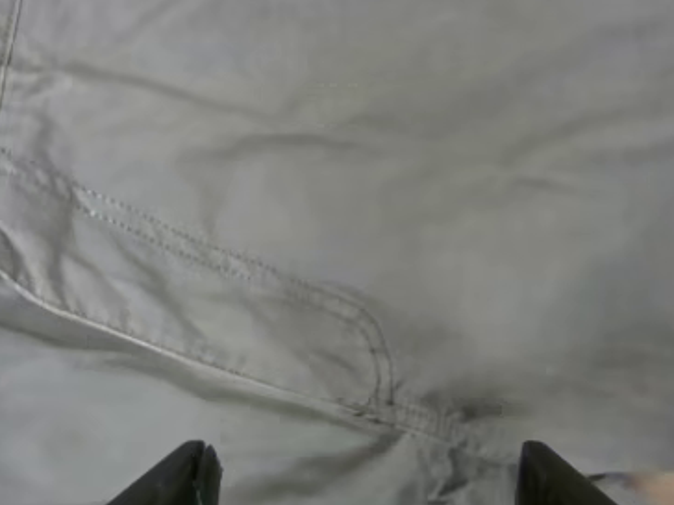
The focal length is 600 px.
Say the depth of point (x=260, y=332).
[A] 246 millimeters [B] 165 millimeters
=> [A] 246 millimeters
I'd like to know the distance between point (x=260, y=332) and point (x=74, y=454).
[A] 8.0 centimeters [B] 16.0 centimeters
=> [A] 8.0 centimeters
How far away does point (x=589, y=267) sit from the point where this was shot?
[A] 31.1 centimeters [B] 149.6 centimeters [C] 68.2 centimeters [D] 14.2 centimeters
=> [A] 31.1 centimeters
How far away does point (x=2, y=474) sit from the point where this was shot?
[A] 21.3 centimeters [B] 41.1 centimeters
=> [A] 21.3 centimeters
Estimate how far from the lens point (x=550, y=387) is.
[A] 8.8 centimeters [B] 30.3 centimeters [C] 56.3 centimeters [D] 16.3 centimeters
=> [B] 30.3 centimeters
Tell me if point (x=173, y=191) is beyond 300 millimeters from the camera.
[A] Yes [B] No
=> [B] No
